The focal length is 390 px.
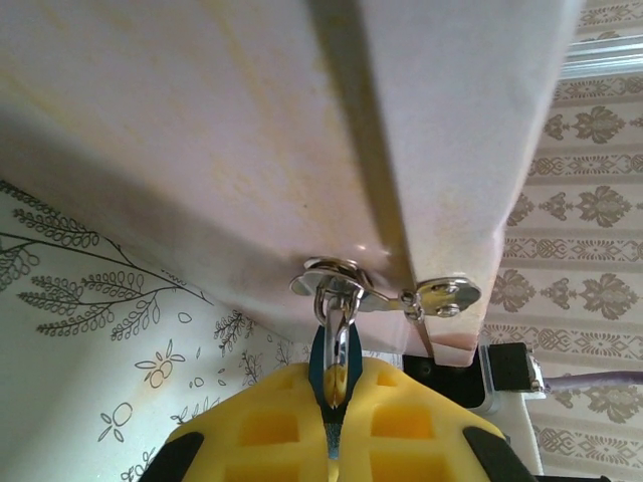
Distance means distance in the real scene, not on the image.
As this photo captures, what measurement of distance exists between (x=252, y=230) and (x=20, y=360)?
51 mm

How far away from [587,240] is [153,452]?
0.675 metres

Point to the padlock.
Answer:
(334,353)

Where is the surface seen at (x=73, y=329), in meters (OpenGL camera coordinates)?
(-0.055, -0.019, -0.084)

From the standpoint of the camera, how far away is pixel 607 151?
625mm

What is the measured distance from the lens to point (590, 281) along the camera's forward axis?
58.8 cm

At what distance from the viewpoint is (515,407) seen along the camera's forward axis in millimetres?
180

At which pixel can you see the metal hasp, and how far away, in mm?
(347, 284), 86 mm

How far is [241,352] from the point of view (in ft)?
0.496

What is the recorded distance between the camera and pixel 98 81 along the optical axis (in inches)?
1.96

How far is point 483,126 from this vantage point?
1.88 inches

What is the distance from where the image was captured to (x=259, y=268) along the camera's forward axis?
101mm

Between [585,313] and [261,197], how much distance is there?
0.659m

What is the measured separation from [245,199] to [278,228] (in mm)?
11

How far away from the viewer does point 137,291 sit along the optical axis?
0.331 feet

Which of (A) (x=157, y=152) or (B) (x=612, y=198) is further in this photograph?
(B) (x=612, y=198)

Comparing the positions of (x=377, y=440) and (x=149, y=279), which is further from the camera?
(x=149, y=279)

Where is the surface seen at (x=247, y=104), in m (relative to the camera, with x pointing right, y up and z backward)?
(-0.010, 0.018, -0.050)

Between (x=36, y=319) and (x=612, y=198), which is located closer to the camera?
(x=36, y=319)
